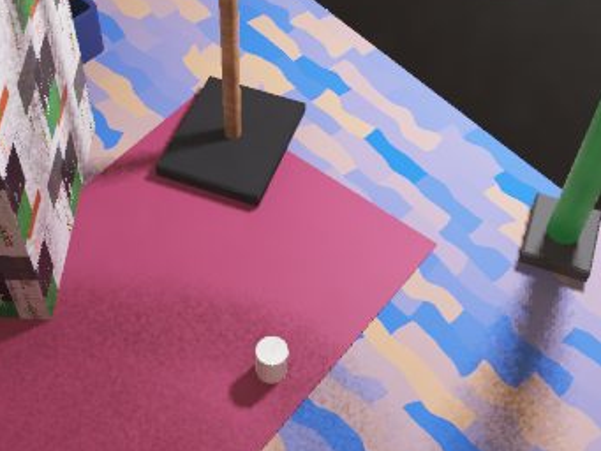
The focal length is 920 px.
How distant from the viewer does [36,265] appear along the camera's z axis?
2.092 ft

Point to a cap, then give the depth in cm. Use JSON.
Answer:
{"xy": [272, 360], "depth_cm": 64.4}

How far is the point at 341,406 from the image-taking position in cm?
66.0

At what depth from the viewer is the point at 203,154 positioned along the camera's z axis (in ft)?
2.53

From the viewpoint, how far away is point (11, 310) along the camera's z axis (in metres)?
0.68

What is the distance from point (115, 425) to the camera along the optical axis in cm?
64.2

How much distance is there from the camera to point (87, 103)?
2.521ft

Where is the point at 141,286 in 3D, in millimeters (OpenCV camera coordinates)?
(-123, 47, 709)

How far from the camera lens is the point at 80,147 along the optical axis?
75.1cm

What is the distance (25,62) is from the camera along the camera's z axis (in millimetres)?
588

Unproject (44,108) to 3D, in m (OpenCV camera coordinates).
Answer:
(-0.179, -0.082, 0.639)
